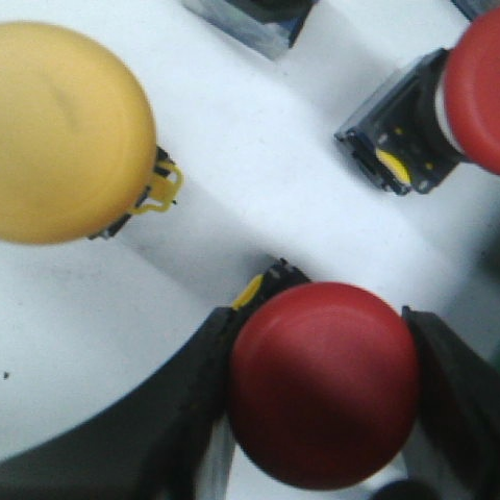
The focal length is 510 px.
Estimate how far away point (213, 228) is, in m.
0.17
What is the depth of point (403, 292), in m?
0.19
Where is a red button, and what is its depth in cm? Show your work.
Location: (323, 382)
Edge pixels: (228, 386), (419, 386)
Span in pixels = 419 − 228 = 191 px
Physical span ≈ 3.8 cm
Depth = focal length × physical span ÷ span in pixels = 510 × 3.8 ÷ 191 = 10.1 cm
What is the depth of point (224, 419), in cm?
10.3
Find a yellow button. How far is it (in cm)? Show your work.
Location: (58, 129)
Edge pixels: (86, 36), (86, 238)
Span in pixels = 238 − 36 = 202 px
Physical span ≈ 3.5 cm
Depth = focal length × physical span ÷ span in pixels = 510 × 3.5 ÷ 202 = 8.8 cm
